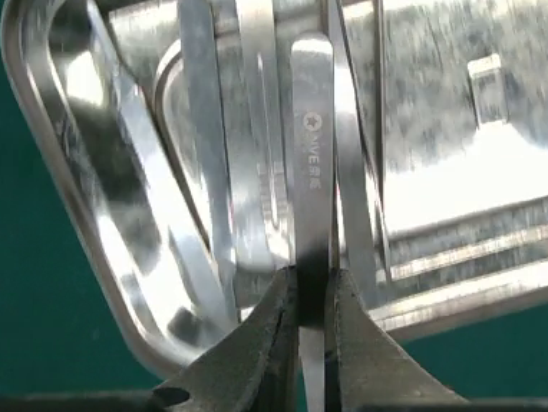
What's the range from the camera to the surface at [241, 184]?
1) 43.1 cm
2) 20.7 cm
2
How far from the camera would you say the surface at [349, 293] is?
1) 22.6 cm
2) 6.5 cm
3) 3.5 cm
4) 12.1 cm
4
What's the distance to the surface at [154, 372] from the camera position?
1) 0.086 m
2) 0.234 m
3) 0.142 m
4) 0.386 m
2
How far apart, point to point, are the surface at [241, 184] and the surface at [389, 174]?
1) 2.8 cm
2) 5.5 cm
2
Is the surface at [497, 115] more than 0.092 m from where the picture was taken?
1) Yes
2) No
1
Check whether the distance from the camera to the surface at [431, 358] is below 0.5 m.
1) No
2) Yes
2
